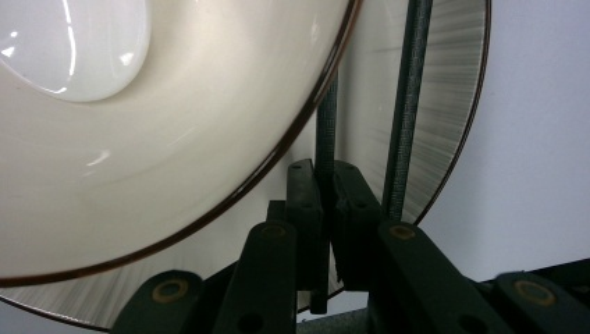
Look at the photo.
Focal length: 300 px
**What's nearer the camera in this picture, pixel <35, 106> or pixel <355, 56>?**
pixel <35, 106>

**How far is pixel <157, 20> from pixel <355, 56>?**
approximately 0.062 m

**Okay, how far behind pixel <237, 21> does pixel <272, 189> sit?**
approximately 0.030 m

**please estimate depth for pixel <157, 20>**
approximately 0.079 m

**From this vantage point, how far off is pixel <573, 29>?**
approximately 0.120 m

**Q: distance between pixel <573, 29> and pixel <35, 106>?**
approximately 0.191 m

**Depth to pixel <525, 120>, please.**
approximately 0.130 m

